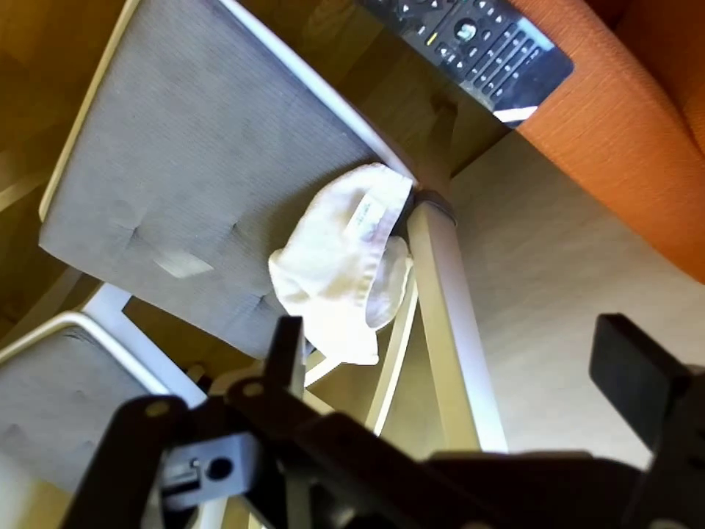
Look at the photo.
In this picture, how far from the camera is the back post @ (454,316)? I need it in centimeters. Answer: 49.7 centimeters
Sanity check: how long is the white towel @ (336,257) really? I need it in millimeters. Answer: 229 millimeters
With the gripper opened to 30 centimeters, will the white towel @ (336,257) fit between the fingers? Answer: yep
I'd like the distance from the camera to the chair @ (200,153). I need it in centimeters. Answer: 63.4 centimeters
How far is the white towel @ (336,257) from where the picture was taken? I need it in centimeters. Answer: 60.6 centimeters
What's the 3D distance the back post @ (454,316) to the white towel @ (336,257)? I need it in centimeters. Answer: 16.5 centimeters
